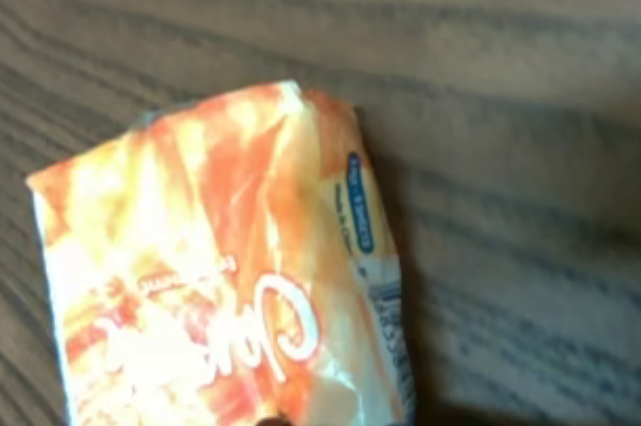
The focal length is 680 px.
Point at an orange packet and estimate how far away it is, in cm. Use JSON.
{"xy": [225, 265], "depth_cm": 9.3}
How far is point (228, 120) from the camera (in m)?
0.095
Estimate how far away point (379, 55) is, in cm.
11.7
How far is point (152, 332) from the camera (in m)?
0.098
